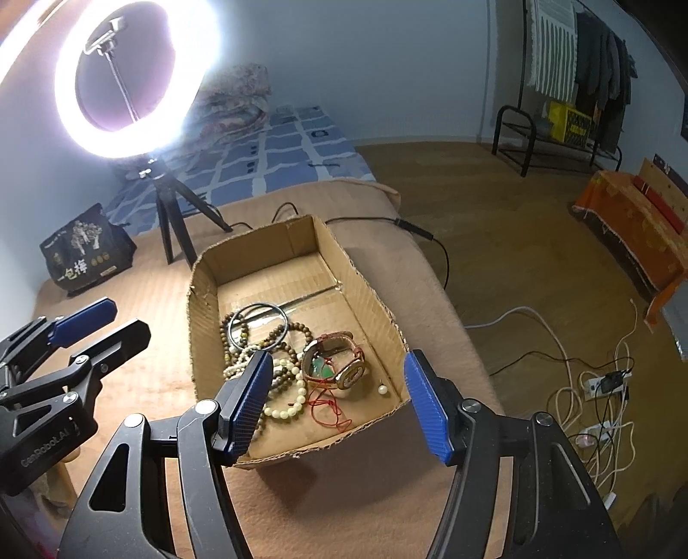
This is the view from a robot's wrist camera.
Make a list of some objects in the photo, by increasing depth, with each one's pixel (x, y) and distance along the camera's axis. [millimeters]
1. red string bracelet: [341, 426]; 214 mm
2. green jade pendant: [319, 368]; 245 mm
3. wristwatch: [326, 345]; 259 mm
4. cardboard box: [297, 265]; 352 mm
5. black metal clothes rack: [522, 158]; 1318 mm

